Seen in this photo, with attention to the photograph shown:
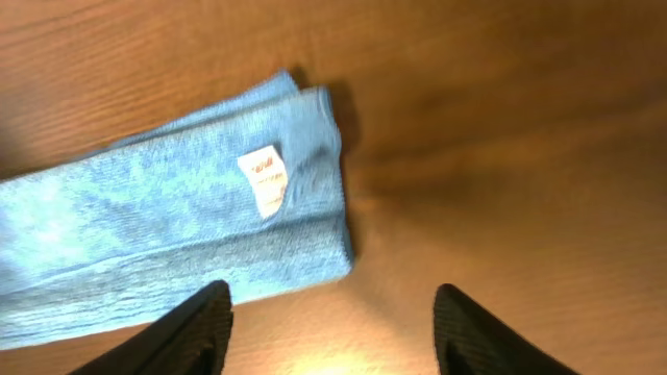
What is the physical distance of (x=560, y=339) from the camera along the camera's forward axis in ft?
0.51

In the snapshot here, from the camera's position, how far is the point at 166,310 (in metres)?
0.19

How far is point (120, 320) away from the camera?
0.653ft

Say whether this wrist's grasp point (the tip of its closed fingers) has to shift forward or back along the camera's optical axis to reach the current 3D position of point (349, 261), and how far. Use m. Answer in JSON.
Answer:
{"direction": "forward", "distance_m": 0.074}

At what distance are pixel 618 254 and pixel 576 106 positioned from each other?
0.240ft

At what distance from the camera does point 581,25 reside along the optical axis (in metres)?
0.17

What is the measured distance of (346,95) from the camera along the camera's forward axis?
0.20 m

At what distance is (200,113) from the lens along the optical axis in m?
0.21

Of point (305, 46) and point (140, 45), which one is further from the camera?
point (140, 45)

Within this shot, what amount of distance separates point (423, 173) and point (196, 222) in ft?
0.43

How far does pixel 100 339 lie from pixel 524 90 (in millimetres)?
292

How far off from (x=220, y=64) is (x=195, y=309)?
0.19m

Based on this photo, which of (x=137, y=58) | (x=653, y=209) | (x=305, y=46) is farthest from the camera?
(x=137, y=58)

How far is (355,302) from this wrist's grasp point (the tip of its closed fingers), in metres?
0.09

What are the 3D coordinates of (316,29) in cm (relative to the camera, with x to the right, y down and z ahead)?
(-0.9, -9.6, 20.7)

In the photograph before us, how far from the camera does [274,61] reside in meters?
0.21

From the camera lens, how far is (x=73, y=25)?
0.846 feet

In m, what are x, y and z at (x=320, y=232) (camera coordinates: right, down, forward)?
(-0.005, 0.024, 0.171)

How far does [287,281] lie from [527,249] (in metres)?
0.12

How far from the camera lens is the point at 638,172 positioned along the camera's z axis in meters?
0.16

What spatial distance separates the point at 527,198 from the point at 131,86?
259 millimetres

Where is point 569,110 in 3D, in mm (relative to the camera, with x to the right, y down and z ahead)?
(120, -38, 168)

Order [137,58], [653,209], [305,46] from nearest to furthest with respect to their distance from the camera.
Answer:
[653,209] → [305,46] → [137,58]

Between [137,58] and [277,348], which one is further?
[137,58]

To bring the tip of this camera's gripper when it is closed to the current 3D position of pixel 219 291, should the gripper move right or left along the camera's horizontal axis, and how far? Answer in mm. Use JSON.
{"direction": "left", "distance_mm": 28}

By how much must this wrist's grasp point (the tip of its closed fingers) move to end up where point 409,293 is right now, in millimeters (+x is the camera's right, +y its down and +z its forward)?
(41, 20, 80)

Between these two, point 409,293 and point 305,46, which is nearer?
point 409,293
